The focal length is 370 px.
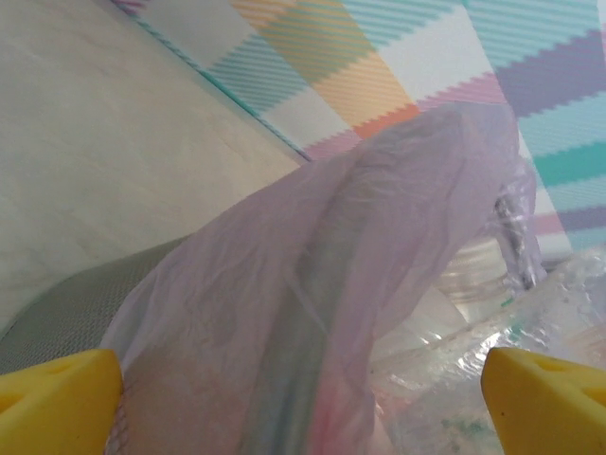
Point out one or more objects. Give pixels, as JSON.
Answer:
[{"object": "purplish bag", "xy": [312, 284]}]

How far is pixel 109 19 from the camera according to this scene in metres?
0.341

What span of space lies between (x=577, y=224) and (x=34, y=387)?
77.6 cm

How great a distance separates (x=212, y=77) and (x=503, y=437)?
0.445m

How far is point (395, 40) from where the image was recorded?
36.4 centimetres

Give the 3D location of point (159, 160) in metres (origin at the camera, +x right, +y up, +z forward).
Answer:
(-0.133, 0.065, 0.356)

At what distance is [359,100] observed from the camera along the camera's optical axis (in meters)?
0.444

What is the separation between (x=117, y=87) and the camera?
1.103ft

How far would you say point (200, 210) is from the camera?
382 millimetres

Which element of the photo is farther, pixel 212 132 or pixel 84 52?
pixel 212 132

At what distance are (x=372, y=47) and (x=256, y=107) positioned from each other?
0.551 ft

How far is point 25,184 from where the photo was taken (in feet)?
0.883

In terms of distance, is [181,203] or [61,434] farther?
[181,203]

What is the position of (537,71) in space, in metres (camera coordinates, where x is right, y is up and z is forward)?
(0.244, 0.160, 0.374)

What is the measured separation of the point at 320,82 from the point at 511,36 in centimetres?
19.3

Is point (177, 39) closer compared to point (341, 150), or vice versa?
point (177, 39)

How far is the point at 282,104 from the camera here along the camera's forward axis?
467 mm

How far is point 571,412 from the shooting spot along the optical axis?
65 mm
